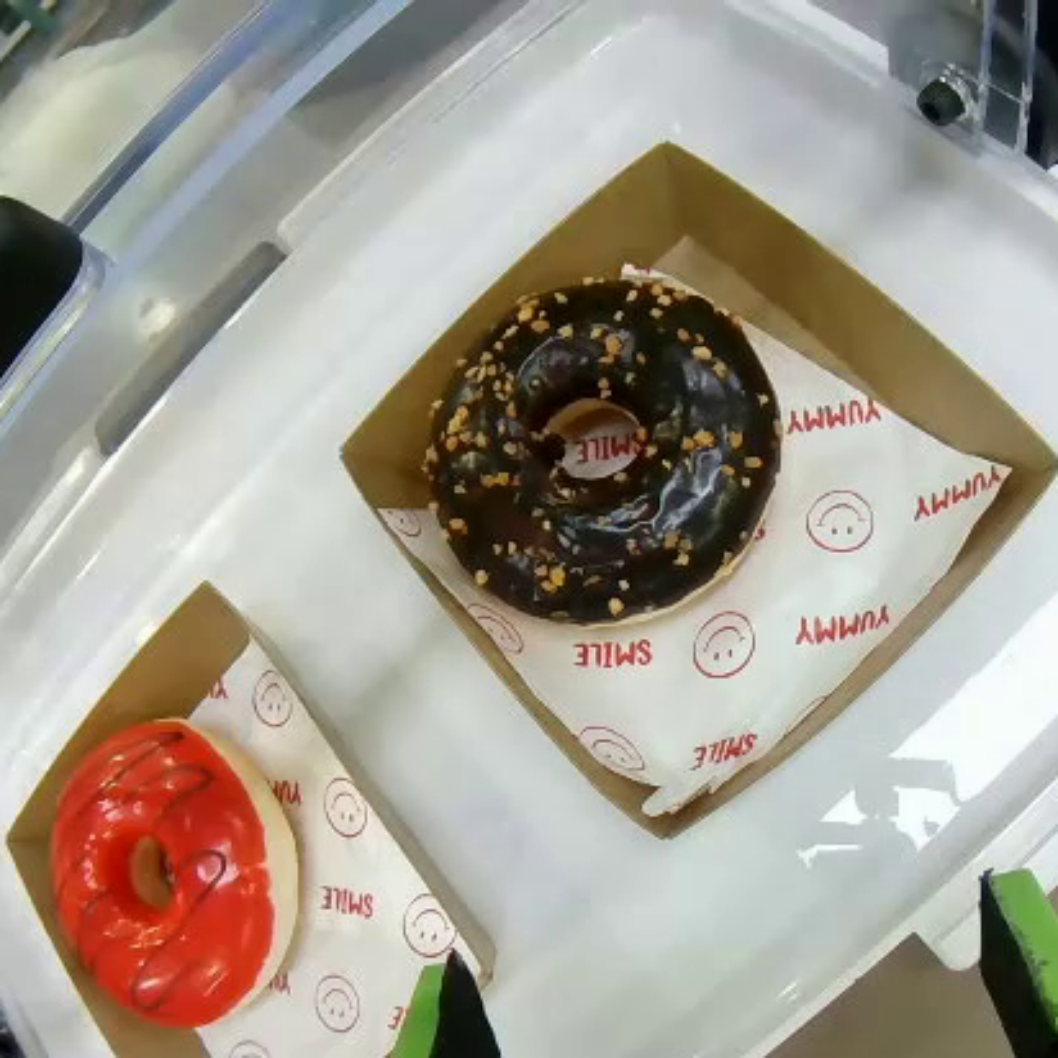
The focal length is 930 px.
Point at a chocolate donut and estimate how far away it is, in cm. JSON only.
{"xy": [561, 545], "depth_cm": 22.4}
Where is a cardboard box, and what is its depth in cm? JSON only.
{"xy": [674, 216], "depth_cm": 24.4}
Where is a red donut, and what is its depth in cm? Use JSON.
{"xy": [173, 841], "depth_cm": 24.6}
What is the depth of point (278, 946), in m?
0.252
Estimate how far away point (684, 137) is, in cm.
26.2
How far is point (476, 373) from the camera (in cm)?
23.6
